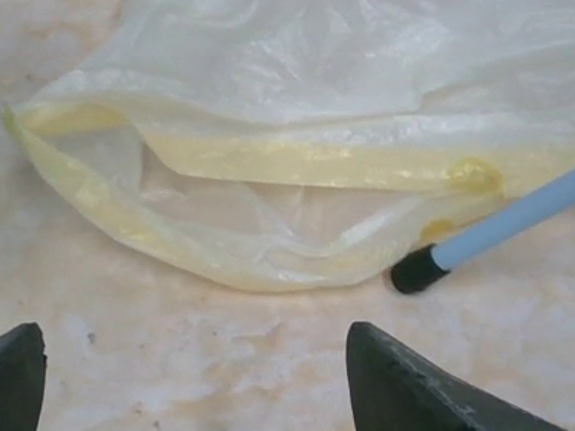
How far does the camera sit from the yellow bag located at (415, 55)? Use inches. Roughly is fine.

about 14 inches

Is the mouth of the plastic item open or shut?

Open

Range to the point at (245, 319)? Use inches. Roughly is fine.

about 12 inches

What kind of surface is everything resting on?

A mottled beige, stone-like surface

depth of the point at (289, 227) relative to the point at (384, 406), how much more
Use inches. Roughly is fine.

about 8 inches

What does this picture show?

A translucent plastic bag with a yellowish rim lies on a mottled surface beside a light blue rod with a black tip, with dark gripper fingers at the bottom edge.

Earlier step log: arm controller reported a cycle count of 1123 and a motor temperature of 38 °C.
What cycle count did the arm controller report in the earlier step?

1123

